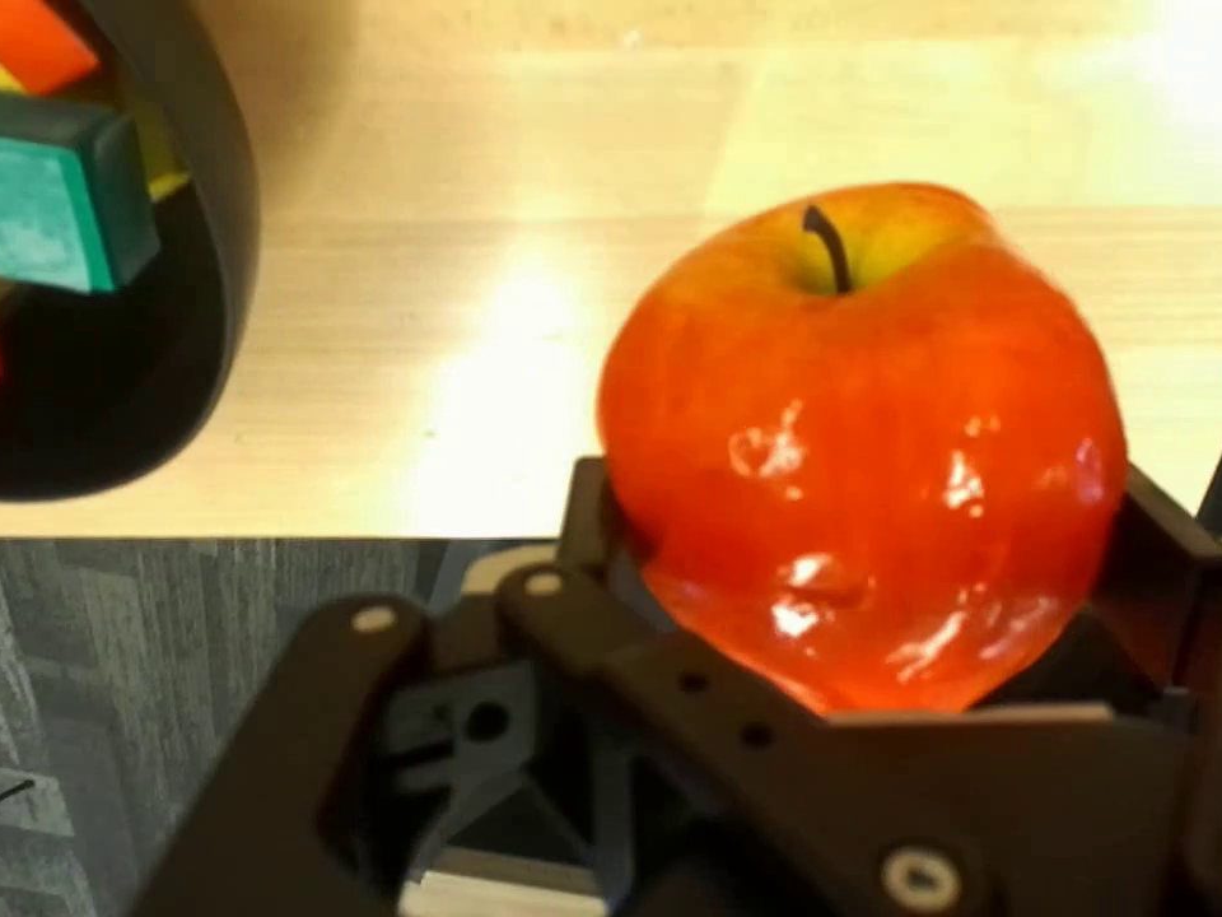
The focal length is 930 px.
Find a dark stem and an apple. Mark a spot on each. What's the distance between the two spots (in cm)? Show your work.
Dark stem: pixel (836, 255), depth ≈ 14.9 cm
Apple: pixel (858, 473), depth ≈ 12.1 cm
Gap in the image plane ≈ 3.4 cm
Depth gap = 14.9 − 12.1 = 2.8 cm
Total distance = √(gap in the image plane² + depth gap²) = √(3.4² + 2.8²) = 4.4 cm
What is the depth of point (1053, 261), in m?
0.27
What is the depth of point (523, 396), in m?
0.31
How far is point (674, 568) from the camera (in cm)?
13.6
